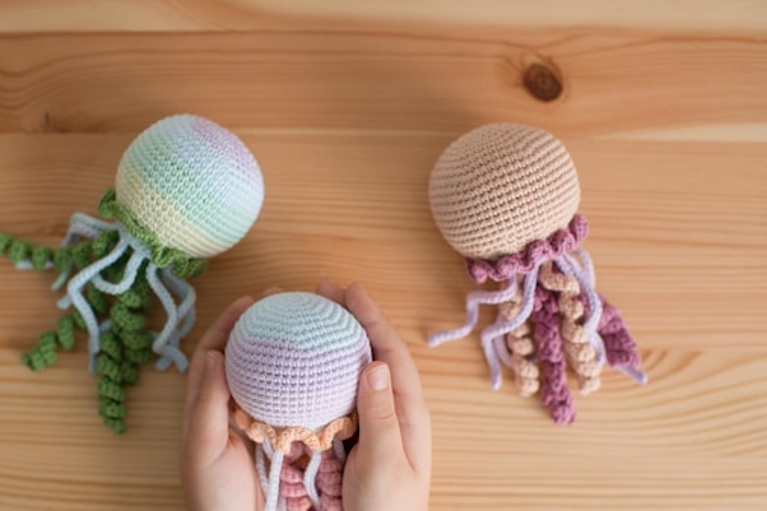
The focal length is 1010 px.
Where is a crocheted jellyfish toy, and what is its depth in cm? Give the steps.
Position in the image: (144, 252)
Edges: (44, 367), (223, 131)
Size in the image = √((223 - 44)² + (367 - 131)²) = 296 px
Actual size ≈ 15.0 cm
Distance from the camera = focal length · actual size / size in the image = 1010 · 15.0 / 296 = 51.2 cm
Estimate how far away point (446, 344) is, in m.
0.546
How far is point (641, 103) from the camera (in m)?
0.570
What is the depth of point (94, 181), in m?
0.567
